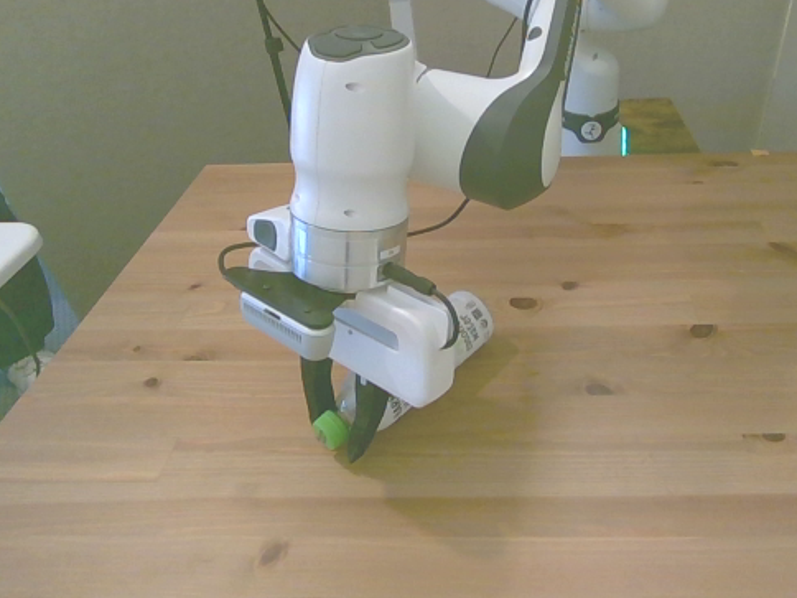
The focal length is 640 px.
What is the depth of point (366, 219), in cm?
44.3
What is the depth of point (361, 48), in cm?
41.2
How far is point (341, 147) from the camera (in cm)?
41.9
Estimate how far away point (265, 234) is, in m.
0.497
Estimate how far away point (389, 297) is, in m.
0.459
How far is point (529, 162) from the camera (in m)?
0.472
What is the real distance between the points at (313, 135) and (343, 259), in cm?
8.9
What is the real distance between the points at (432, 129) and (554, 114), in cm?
9.4
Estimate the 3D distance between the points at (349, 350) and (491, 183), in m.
0.167
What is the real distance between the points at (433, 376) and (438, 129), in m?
0.181
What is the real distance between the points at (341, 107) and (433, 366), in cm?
19.2
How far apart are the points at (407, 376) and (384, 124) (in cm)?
17.9
